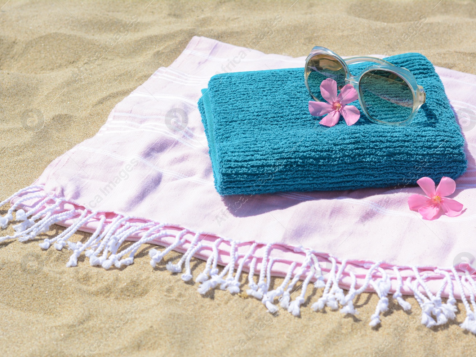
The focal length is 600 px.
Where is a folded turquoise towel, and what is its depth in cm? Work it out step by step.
Pixel: (314, 150)
Endpoints: (205, 131), (463, 141)
Apparent span = sqrt((463 - 205)^2 + (141 - 131)^2) = 258 px
Real span: about 28.9 cm
Distance from the camera = focal length * real span / apparent span = 600 * 28.9 / 258 = 67.2 cm
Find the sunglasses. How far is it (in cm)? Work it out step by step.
Pixel: (369, 84)
Endpoints: (305, 61), (420, 105)
Apparent span = sqrt((420 - 305)^2 + (105 - 61)^2) = 123 px
Real span: about 14.0 cm
Distance from the camera = focal length * real span / apparent span = 600 * 14.0 / 123 = 68.3 cm
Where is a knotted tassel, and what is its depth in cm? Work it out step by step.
Pixel: (398, 291)
Endpoints: (395, 266), (404, 310)
Apparent span = sqrt((404 - 395)^2 + (310 - 266)^2) = 45 px
Real span: about 4.5 cm
Distance from the camera = focal length * real span / apparent span = 600 * 4.5 / 45 = 60.0 cm
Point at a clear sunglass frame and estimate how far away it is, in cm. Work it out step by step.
Pixel: (356, 79)
Endpoints: (308, 56), (424, 101)
Apparent span = sqrt((424 - 308)^2 + (101 - 56)^2) = 124 px
Real span: about 13.8 cm
Distance from the camera = focal length * real span / apparent span = 600 * 13.8 / 124 = 66.8 cm
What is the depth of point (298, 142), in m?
0.655
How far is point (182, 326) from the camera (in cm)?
58.6
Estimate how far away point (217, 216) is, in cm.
66.3
